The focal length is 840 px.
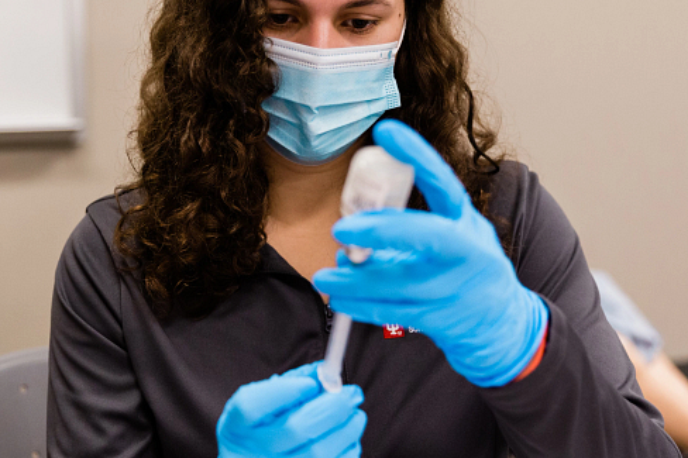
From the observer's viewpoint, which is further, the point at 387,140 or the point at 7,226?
the point at 7,226

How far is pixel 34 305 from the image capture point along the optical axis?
2087 mm

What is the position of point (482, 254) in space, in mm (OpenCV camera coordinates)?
(104, 19, 636)

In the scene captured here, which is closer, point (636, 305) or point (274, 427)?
point (274, 427)

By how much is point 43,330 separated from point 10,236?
0.26 meters

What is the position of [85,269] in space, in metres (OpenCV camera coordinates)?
(-0.29, 0.05, 0.92)

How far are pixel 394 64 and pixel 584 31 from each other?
191cm

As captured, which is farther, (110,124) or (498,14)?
(498,14)

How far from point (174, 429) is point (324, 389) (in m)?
0.26

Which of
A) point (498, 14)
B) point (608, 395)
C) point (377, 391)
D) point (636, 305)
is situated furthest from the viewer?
point (636, 305)

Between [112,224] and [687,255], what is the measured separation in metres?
2.59

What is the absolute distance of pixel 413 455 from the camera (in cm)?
89

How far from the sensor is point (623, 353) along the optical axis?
2.97 ft

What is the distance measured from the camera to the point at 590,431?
702mm

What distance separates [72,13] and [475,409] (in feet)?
4.93

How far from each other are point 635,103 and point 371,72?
83.6 inches

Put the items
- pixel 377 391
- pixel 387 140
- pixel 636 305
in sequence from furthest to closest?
pixel 636 305 > pixel 377 391 > pixel 387 140

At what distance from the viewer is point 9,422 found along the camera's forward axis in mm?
1140

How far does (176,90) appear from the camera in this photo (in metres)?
0.96

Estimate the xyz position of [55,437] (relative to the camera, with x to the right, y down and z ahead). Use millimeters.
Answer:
(-310, 224, 893)

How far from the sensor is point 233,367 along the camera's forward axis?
896 millimetres

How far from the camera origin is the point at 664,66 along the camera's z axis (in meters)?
2.86

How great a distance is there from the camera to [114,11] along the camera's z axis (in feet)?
6.73
